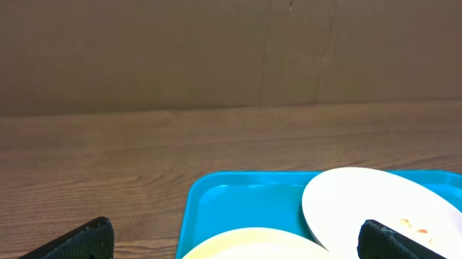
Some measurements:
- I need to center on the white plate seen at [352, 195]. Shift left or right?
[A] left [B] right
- B
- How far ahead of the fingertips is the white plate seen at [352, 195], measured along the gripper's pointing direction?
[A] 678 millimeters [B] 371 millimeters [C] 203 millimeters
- C
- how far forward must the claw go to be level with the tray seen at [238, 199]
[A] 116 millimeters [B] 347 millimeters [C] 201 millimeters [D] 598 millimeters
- C
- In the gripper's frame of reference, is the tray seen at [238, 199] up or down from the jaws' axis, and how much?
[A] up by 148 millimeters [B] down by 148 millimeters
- B
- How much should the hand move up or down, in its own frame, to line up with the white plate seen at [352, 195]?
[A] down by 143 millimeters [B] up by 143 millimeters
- A
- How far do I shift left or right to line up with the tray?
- Right by 2 millimeters
